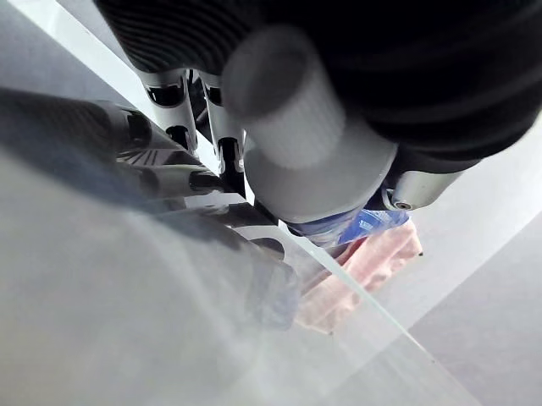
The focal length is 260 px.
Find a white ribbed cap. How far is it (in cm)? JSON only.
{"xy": [277, 92], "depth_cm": 4.7}
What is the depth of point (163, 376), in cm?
12.1
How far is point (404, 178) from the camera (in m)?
0.09
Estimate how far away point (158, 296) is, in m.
0.11
